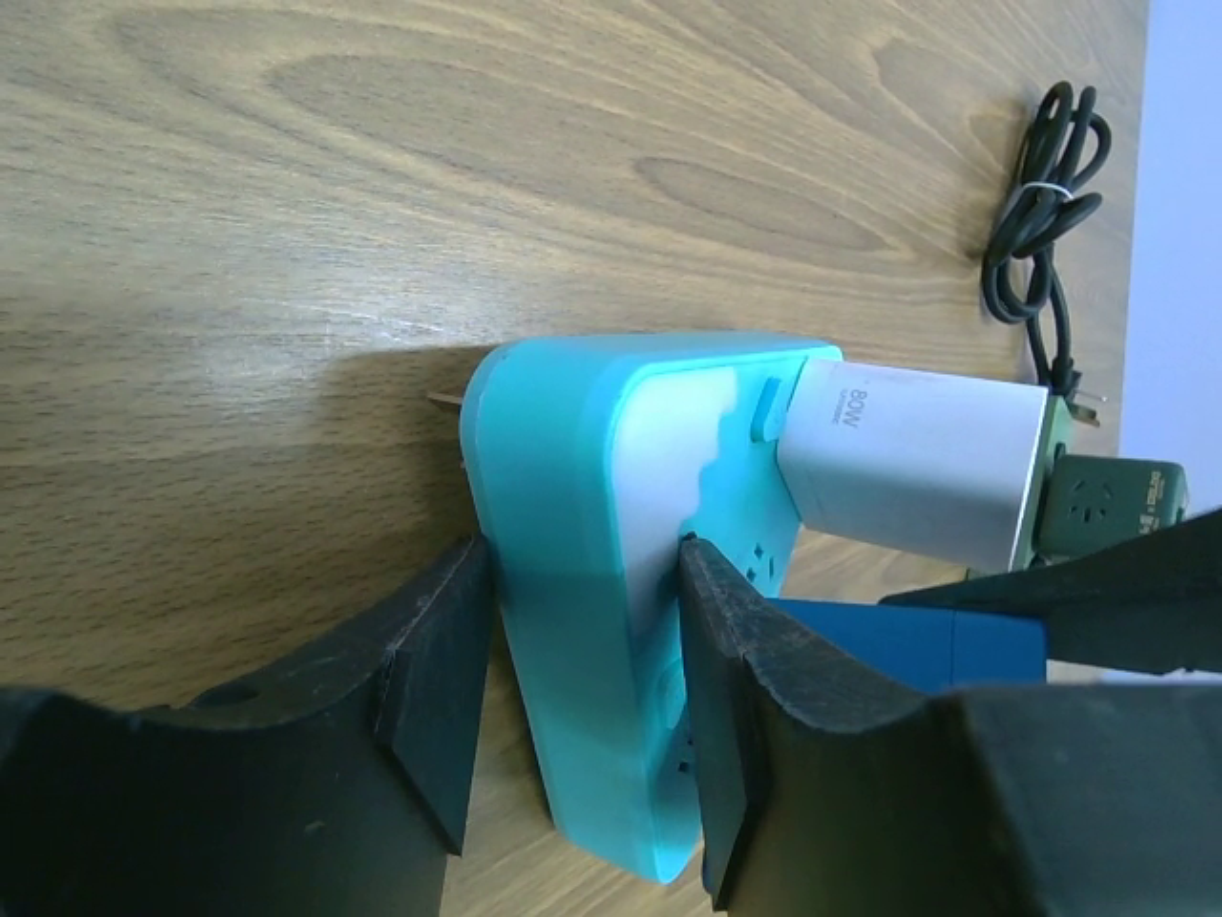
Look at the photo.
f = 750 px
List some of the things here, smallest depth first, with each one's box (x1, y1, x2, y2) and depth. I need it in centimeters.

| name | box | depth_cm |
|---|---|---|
| white power adapter | [779, 361, 1050, 573] | 16.3 |
| black coiled power cord | [981, 82, 1111, 422] | 41.4 |

